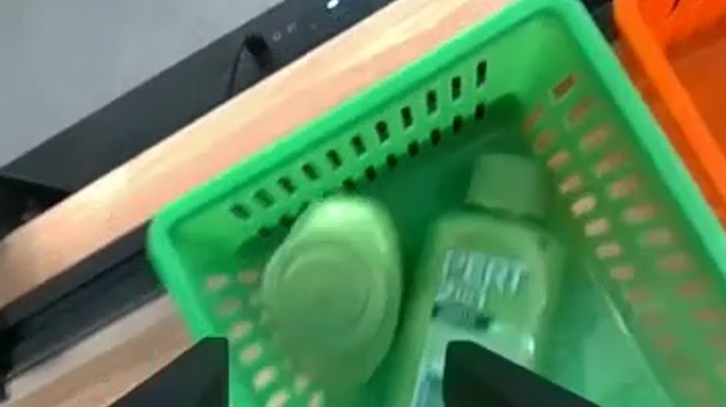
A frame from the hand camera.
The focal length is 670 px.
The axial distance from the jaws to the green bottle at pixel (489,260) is 6.9 centimetres.
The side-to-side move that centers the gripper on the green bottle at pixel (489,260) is 4.6 centimetres right.
